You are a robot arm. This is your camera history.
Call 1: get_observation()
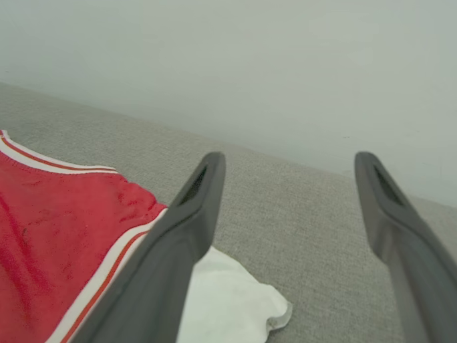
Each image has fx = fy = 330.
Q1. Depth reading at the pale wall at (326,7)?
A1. Around 44.9 cm

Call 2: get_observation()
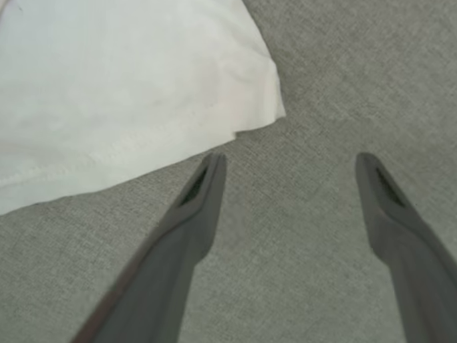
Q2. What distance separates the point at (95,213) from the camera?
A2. Around 16.3 cm

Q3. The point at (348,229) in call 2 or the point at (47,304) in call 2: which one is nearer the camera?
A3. The point at (348,229) in call 2

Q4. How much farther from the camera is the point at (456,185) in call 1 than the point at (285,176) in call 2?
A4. 34.1 cm

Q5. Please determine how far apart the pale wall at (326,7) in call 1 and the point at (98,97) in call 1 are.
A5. Around 49.6 cm

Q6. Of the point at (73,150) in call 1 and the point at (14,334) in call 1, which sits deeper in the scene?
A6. The point at (73,150) in call 1

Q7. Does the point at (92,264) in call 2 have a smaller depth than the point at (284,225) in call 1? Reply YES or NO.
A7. YES

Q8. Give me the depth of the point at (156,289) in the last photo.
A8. Around 7.1 cm

